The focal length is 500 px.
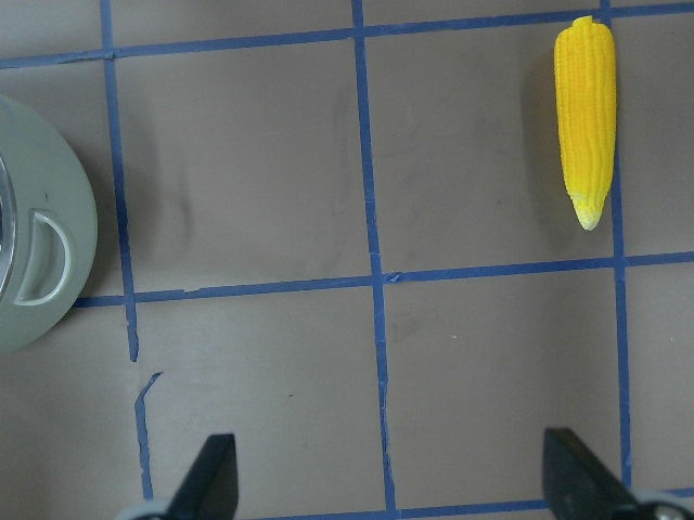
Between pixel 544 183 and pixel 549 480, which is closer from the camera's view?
pixel 549 480

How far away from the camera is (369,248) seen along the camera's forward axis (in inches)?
19.42

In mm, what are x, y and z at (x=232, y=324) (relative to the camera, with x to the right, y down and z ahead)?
(-115, 62, 499)

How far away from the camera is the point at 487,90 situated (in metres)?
0.482

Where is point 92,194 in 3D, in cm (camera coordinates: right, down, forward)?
(-23.2, -6.1, 45.5)

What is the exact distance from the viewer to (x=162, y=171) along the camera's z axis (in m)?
0.489

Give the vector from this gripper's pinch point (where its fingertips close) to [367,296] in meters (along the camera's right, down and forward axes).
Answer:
(0.006, -0.024, 0.336)

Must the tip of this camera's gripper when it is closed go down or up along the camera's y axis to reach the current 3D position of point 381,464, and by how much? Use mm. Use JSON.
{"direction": "down", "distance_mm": 147}

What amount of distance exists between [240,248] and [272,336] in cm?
9.3

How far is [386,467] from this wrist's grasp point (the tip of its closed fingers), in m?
0.382

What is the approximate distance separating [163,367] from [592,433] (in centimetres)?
43.6

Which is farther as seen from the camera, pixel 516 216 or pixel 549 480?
pixel 516 216

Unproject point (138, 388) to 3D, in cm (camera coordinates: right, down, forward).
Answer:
(-21.1, 12.7, 50.5)

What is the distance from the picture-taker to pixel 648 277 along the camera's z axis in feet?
1.620

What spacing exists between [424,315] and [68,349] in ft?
1.169

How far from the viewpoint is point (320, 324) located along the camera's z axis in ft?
1.637

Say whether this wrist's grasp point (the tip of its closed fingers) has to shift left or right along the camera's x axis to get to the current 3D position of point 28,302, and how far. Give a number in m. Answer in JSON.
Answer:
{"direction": "left", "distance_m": 0.256}

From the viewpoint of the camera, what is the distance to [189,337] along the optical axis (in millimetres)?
501

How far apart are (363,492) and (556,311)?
0.872 feet

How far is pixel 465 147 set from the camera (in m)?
0.486

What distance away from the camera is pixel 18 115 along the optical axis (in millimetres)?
409

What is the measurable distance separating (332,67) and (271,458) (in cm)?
39.1

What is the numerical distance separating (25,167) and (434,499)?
475 millimetres

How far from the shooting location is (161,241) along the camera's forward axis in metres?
0.494
